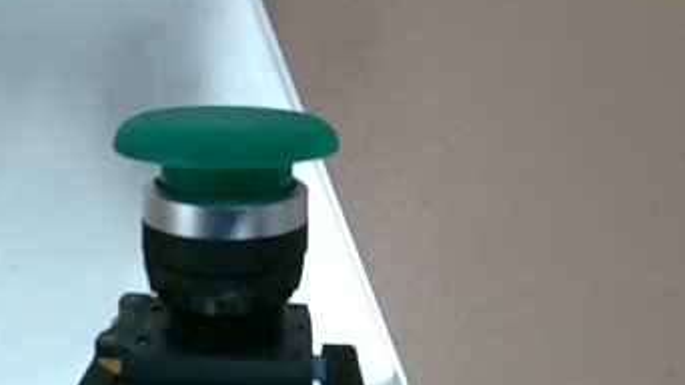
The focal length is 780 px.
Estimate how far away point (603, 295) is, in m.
0.350
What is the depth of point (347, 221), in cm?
34.0
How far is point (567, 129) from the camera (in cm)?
34.8
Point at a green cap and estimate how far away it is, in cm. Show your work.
Position in the image: (225, 139)
Edges: (123, 155), (327, 155)
Apparent span = 327 - 123 = 204 px
Physical span ~ 3.7 cm
Depth = focal length * physical span / apparent span = 780 * 3.7 / 204 = 14.1 cm
